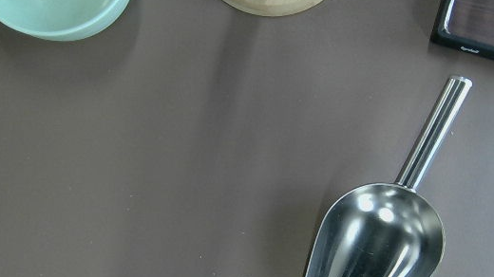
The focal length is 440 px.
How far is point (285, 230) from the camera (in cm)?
38.8
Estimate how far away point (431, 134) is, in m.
0.337
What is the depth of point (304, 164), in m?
0.390
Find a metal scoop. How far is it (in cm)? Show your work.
Pixel: (377, 250)
Endpoints: (358, 187), (443, 238)
Apparent size = sqrt((443 - 358)**2 + (238 - 187)**2) = 99 px
Real size ~ 7.6 cm
Distance from the camera = focal length * real size / apparent size = 440 * 7.6 / 99 = 33.8 cm
